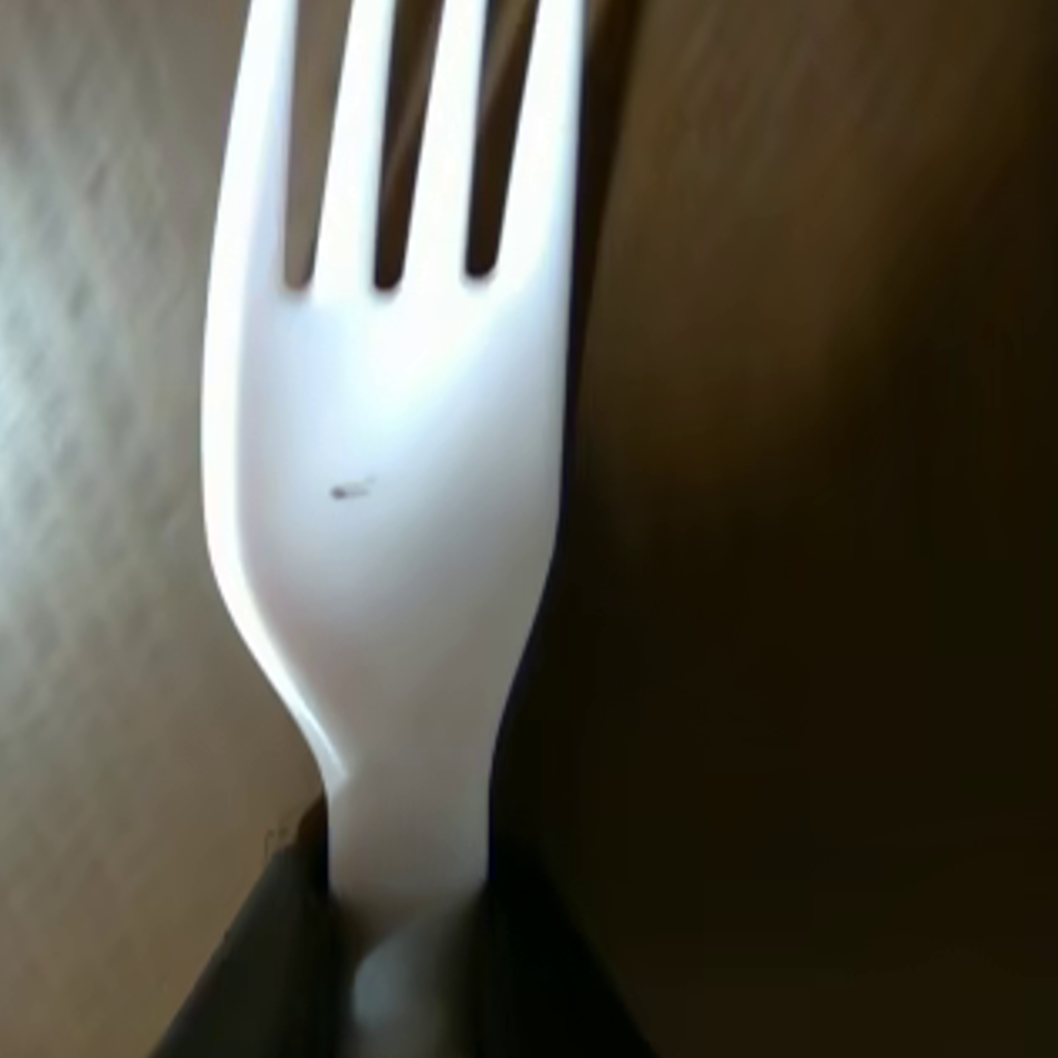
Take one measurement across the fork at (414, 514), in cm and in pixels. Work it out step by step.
Real size ≈ 2.6 cm
Opposite edges: (207, 504), (555, 521)
Size in the image = √((555 - 207)² + (521 - 504)²) = 348 px
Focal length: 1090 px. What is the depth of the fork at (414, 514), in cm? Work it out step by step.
Distance = focal length × real size / size in the image = 1090 × 2.6 / 348 = 8.1 cm
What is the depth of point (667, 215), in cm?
7.4
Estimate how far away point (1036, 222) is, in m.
0.073
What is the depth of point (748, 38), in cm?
7.0
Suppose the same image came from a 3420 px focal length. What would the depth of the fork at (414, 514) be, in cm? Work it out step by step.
Distance = focal length × real size / size in the image = 3420 × 2.6 / 348 = 25.6 cm
